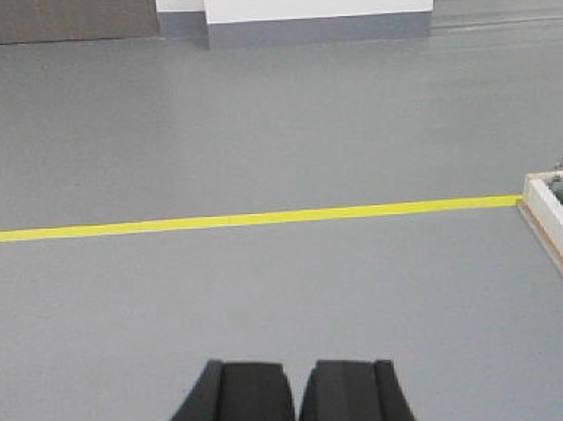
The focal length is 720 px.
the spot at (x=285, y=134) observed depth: 2.31 m
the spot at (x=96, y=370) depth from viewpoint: 1.42 m
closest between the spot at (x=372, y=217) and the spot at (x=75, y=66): the spot at (x=372, y=217)
